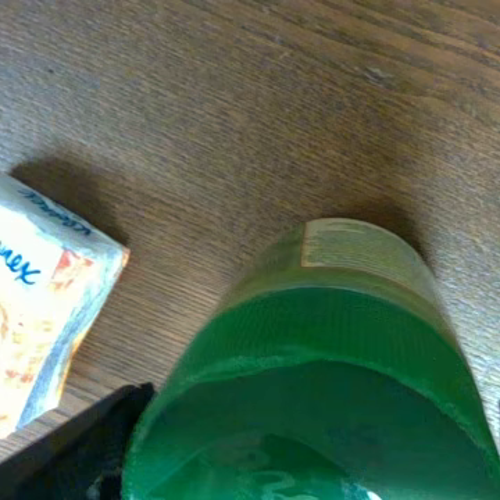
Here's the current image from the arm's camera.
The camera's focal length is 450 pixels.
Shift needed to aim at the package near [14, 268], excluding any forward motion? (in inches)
Translate 3.5 inches left and 0.4 inches up.

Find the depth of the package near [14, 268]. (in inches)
5.2 inches or so.

